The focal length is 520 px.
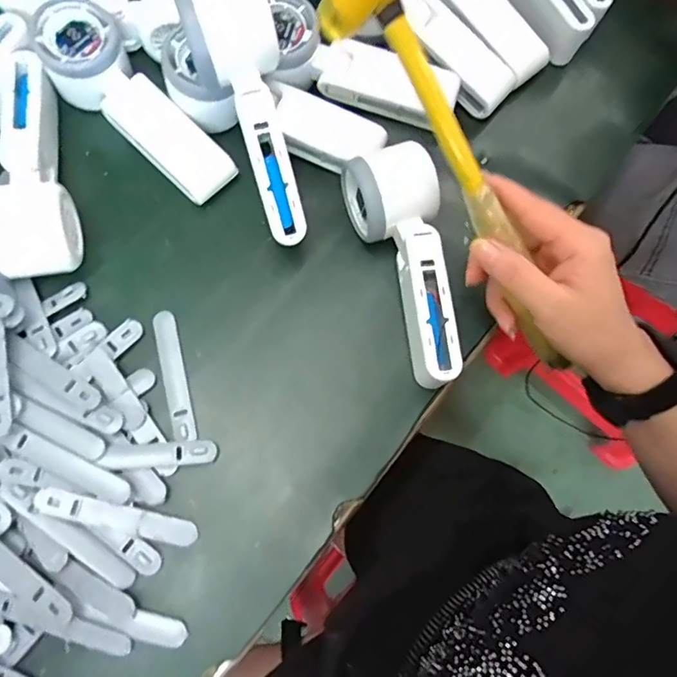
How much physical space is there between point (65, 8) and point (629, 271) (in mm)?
574

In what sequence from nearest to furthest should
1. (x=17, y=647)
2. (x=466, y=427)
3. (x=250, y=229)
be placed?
(x=17, y=647)
(x=250, y=229)
(x=466, y=427)

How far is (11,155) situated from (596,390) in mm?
414

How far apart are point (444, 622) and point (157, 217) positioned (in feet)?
1.136

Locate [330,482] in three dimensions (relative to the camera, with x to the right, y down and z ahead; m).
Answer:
(-0.005, 0.094, 0.336)

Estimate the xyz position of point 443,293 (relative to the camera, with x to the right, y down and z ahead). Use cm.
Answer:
(6.7, -2.9, 32.9)

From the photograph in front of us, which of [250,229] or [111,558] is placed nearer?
[111,558]

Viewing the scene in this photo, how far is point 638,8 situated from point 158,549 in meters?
0.584

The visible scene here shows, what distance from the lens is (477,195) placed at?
29.7 cm

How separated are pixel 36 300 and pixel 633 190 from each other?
1.678 ft

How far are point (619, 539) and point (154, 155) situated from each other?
376 millimetres

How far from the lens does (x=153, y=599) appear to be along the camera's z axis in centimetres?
30.8

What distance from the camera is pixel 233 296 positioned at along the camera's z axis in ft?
1.226

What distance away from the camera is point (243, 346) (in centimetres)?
36.5

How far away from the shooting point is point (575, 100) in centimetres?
44.6

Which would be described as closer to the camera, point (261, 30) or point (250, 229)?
point (261, 30)

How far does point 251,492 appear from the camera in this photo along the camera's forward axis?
331mm

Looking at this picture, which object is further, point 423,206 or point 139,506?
point 423,206

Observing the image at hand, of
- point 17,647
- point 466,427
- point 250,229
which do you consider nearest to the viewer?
point 17,647

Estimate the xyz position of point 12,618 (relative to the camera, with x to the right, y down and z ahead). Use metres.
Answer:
(-0.187, 0.160, 0.295)

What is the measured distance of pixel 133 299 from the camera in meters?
0.364

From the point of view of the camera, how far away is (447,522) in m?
0.449

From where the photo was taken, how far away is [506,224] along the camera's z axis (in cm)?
30.4
